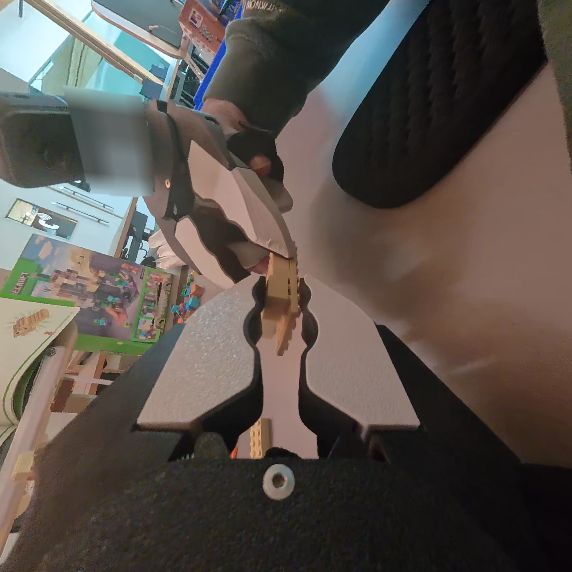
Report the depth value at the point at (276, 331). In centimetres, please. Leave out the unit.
13.7
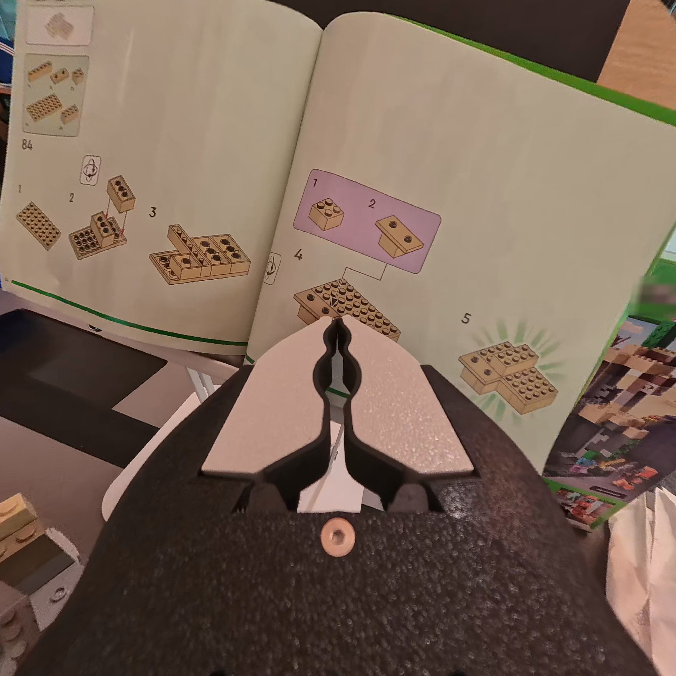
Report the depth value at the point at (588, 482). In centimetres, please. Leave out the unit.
26.9
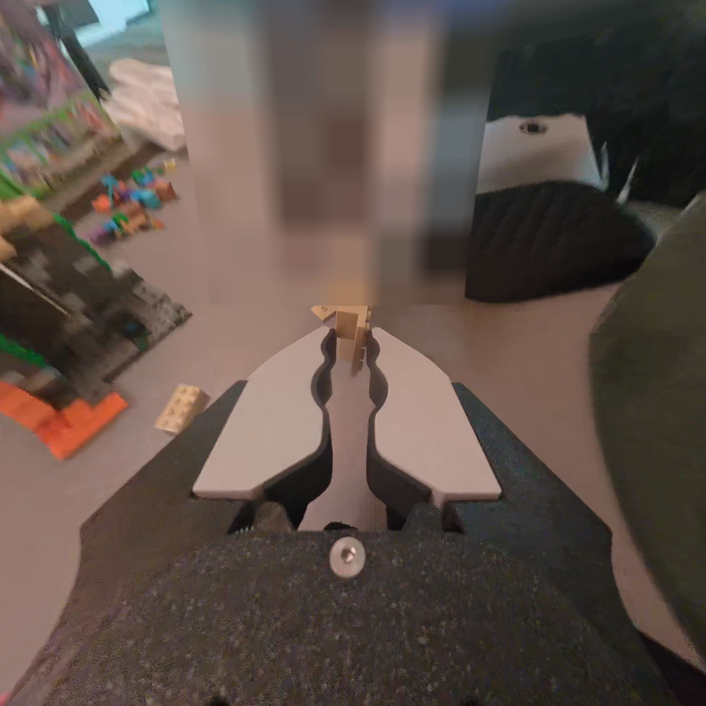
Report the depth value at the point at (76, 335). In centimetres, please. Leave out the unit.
24.6
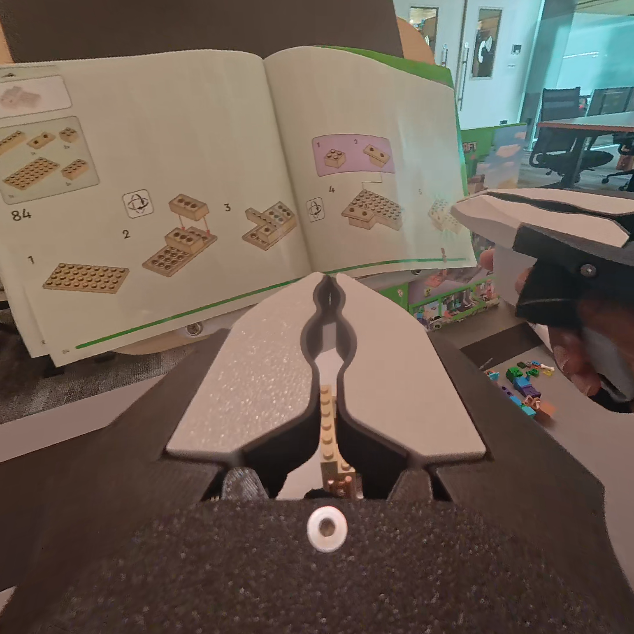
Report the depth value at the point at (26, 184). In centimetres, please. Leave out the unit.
21.0
